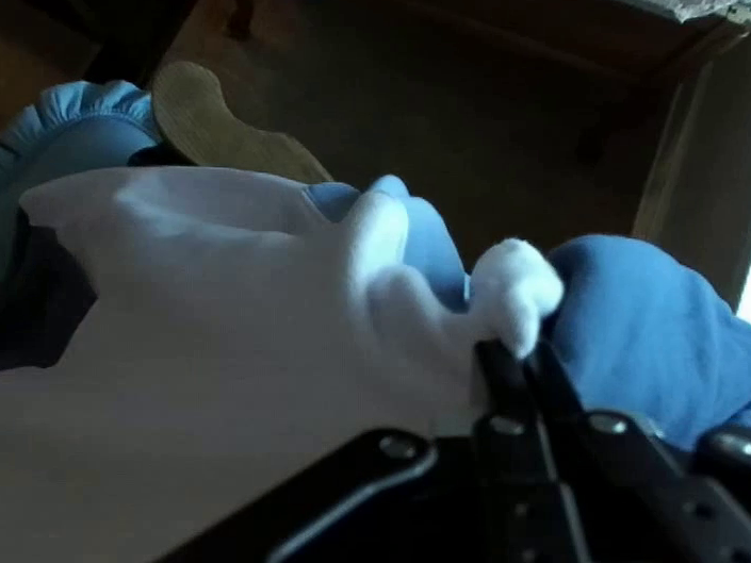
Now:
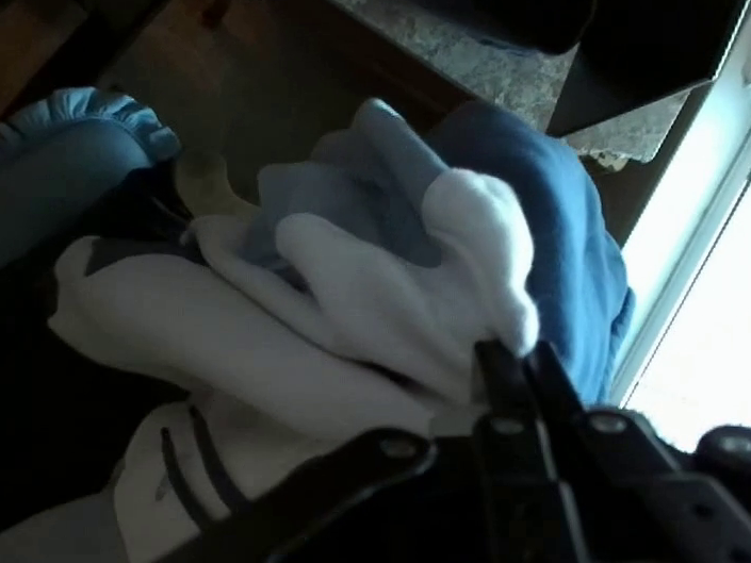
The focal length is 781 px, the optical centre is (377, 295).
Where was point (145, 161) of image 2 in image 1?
[149, 143]
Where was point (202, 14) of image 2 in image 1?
[227, 27]
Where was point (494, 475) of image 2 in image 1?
on the gripper
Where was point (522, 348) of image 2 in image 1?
on the gripper
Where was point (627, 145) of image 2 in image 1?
out of view
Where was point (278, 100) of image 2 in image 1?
[328, 102]
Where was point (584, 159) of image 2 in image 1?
[708, 23]
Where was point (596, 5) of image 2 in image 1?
out of view
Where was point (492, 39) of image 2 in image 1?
out of view
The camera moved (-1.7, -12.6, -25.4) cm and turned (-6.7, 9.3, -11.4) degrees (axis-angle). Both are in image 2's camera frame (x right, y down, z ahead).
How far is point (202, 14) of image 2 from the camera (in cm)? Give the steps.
Same point in image 1: (227, 27)
Lens distortion: small
Corrected for the turn = (227, 27) rotated by (6.7, -9.3, 11.4) degrees = (151, -134)
Disparity in y = -134 - 14 = -148 px
Pixels from centre = -134 - 295 = -429 px
Depth = (focal length * move down - pixels from centre * move ahead) / disparity = (781 * (-12.6) - (-429) * (-25.4)) / (-148) = (-9840.6 - 10896.6) / (-148) = -20737.2 / (-148) = 140.1 cm
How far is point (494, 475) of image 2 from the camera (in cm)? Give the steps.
Same point in image 1: it moves with the camera, so can't triangulate
Depth by eye ~ 10.8 cm
